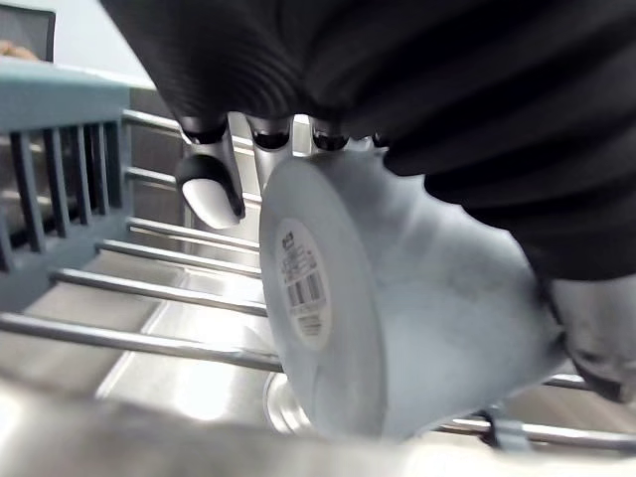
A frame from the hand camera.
What is the depth value of the surface at column 405, row 213? That's 94 mm.
what depth is the surface at column 496, row 263 at I'd estimate 90 mm.
Would you say the surface at column 384, row 250 is behind the surface at column 310, row 275, depth-wise, from the camera's view? no
the surface at column 305, row 400 vs the surface at column 570, row 185, which is further away The surface at column 305, row 400 is further away.
How far is the surface at column 305, row 78 from me, looking through this camera? It's about 63 mm away.
how far apart the surface at column 310, row 275 and the surface at column 570, row 185 That's roughly 77 mm.
Between the surface at column 305, row 78 and the surface at column 305, row 400, how far is it? My estimate is 116 mm.
